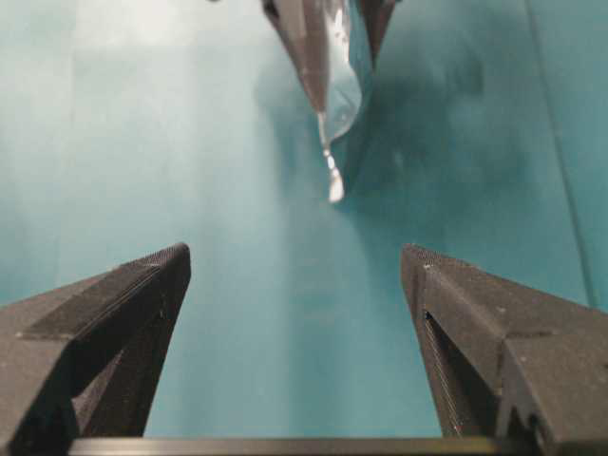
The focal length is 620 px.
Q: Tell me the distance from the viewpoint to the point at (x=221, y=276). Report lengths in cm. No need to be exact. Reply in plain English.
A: I'd say 39 cm.
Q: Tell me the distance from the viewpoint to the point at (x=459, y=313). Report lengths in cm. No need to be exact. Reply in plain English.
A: I'd say 11 cm.
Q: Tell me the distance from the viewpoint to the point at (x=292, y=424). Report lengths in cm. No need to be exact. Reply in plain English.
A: I'd say 36 cm.
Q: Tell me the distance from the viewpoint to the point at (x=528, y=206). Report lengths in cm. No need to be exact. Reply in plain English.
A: I'd say 40 cm.
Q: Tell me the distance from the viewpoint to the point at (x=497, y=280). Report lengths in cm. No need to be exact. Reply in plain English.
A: I'd say 12 cm.
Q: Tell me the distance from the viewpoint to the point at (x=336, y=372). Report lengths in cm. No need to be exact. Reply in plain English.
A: I'd say 37 cm.
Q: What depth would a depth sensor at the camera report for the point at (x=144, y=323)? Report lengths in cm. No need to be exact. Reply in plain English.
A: Around 12 cm.
